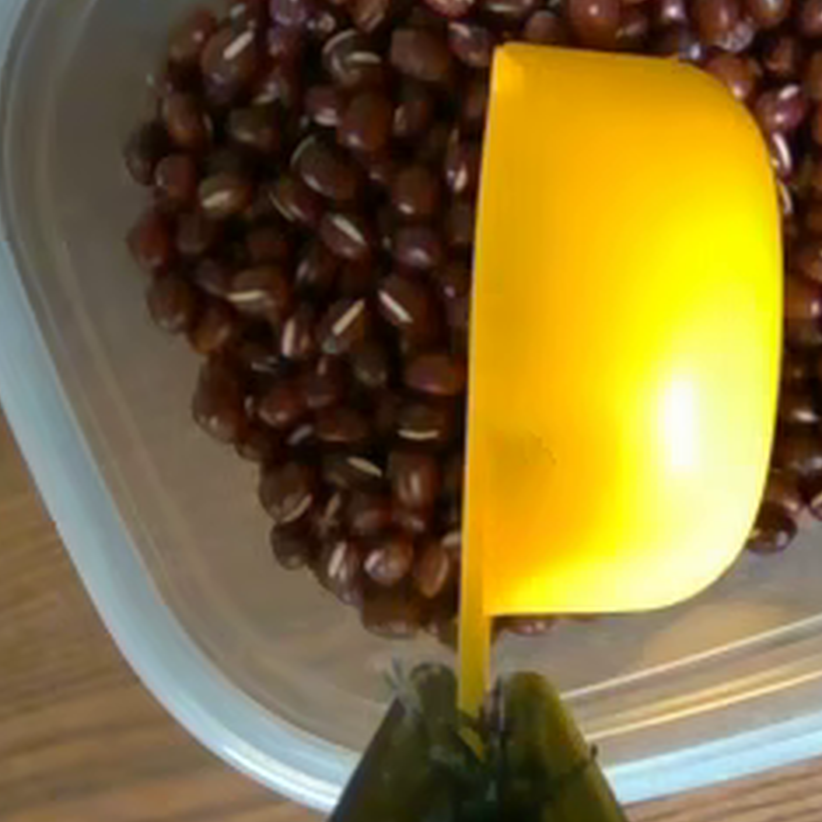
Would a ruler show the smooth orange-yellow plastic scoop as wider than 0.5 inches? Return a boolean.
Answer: true
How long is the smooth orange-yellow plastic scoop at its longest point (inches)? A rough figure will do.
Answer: 2
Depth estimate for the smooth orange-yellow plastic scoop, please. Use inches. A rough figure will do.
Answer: 4
